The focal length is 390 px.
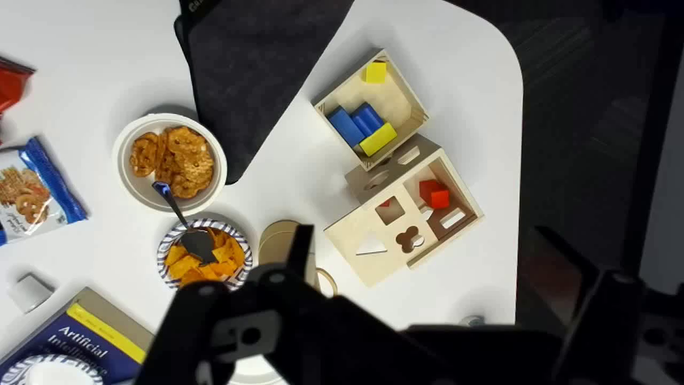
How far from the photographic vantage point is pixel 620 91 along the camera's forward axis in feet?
5.006

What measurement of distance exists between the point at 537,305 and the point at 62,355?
1811 mm

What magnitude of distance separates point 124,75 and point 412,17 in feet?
1.432

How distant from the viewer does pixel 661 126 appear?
153.0 centimetres

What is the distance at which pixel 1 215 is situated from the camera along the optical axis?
57.4 cm

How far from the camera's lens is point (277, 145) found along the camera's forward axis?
64.0cm

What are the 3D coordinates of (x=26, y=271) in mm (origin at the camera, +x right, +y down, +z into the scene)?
(-520, 127, 642)

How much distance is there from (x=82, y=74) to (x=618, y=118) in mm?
1777

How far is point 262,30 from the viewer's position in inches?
22.44

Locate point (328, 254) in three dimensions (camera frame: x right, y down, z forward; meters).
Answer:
(-0.030, 0.113, 0.725)

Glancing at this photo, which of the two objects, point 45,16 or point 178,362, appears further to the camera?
point 45,16

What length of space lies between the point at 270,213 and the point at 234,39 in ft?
0.919

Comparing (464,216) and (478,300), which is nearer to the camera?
(464,216)

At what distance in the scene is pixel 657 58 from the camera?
4.918ft

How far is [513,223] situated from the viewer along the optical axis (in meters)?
0.768

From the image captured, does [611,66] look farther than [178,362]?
Yes

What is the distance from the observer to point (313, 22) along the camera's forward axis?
1.879 ft

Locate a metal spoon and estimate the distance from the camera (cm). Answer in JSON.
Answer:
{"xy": [198, 243], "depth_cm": 64.3}
